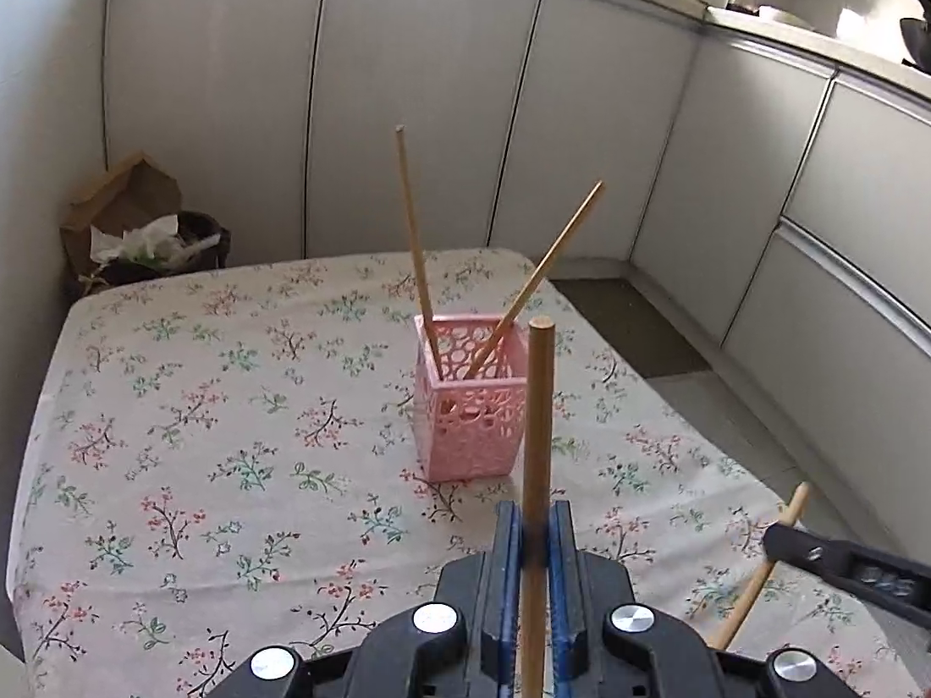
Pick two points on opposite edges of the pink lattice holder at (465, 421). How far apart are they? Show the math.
Real size: about 12.0 cm
Edge pixels: (467, 479), (471, 316)
Size in pixels = sqrt((471 - 467)^2 + (479 - 316)^2) = 163 px
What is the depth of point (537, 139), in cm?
99.8
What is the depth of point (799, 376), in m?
0.91
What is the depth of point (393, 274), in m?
0.57
